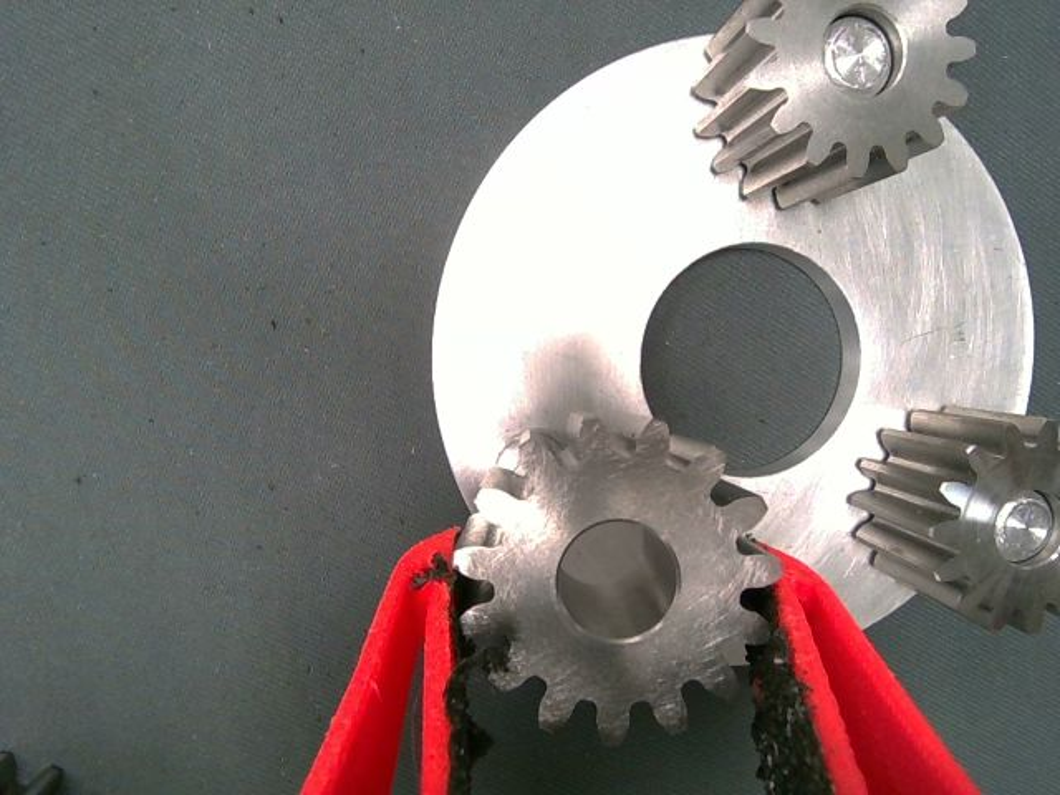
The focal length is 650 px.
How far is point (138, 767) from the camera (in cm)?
14.1
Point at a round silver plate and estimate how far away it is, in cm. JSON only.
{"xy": [549, 284], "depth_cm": 13.7}
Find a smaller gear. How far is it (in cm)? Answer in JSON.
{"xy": [616, 580], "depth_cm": 8.4}
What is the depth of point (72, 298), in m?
0.13
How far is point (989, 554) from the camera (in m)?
0.12
